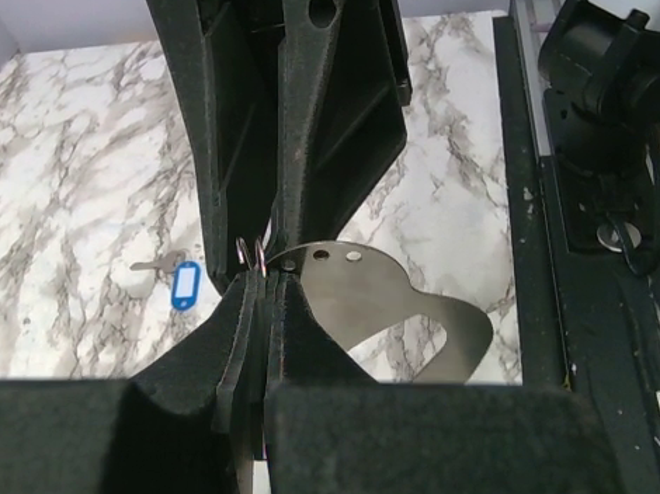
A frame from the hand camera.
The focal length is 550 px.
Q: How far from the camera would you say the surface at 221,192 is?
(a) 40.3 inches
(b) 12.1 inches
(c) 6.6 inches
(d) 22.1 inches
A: (c) 6.6 inches
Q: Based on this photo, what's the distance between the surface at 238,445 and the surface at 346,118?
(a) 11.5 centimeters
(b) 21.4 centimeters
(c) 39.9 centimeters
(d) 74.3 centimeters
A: (a) 11.5 centimeters
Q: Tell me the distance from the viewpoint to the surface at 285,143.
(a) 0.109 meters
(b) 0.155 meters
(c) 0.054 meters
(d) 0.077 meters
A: (b) 0.155 meters
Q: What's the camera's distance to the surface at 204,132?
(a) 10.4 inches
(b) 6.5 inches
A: (b) 6.5 inches
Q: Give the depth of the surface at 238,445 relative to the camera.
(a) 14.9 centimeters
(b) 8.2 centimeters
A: (b) 8.2 centimeters
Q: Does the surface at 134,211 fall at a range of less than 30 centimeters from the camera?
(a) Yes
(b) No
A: (b) No
